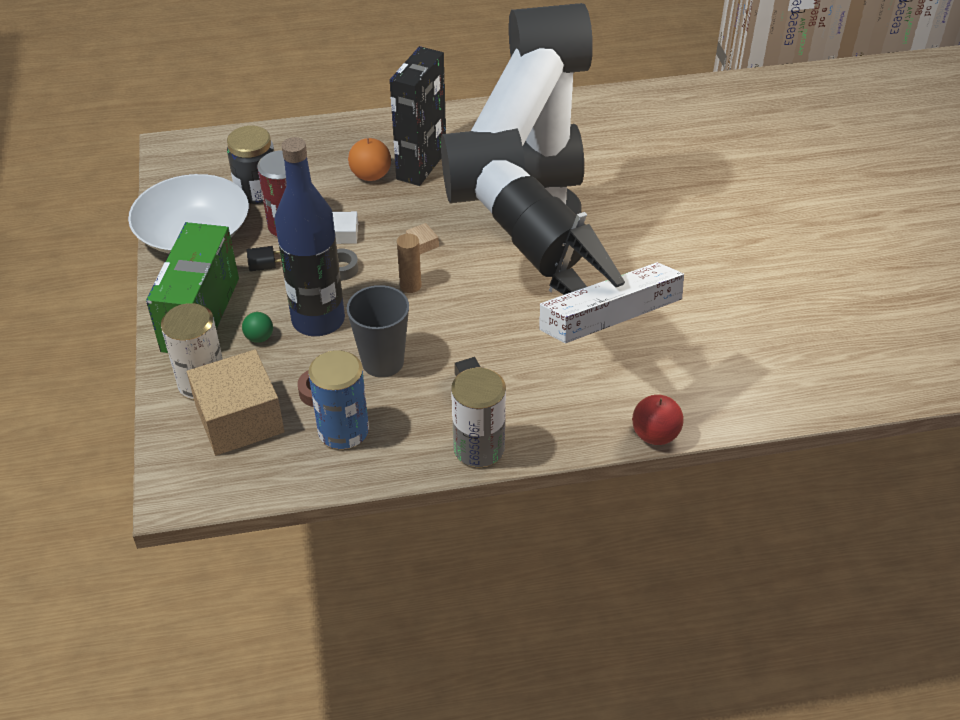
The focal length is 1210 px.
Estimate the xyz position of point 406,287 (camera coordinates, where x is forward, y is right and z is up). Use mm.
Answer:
(1746, -106, 104)

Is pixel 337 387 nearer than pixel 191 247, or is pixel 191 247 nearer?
pixel 337 387

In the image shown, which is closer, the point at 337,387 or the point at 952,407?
the point at 337,387

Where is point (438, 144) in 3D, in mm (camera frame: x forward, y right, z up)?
(1939, -66, 345)

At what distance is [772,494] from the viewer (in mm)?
2340

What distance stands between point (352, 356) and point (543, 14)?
0.520m

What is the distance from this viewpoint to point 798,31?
7.742 ft

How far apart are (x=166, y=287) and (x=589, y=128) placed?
2.568ft

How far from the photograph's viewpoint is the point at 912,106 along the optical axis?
2.065 m

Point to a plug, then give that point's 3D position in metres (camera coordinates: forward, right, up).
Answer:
(262, 258), at (1.772, -0.318, 0.148)

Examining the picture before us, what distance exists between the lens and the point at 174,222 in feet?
6.089

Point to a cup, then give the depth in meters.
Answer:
(379,342), 1.577 meters

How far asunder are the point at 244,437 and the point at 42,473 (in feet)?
3.324

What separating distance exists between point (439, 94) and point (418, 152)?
97 mm

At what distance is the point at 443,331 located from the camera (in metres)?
1.699

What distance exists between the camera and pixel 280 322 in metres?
1.712

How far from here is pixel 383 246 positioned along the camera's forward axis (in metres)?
1.823

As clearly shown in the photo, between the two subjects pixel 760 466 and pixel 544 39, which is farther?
pixel 760 466

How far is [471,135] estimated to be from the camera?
155.3cm
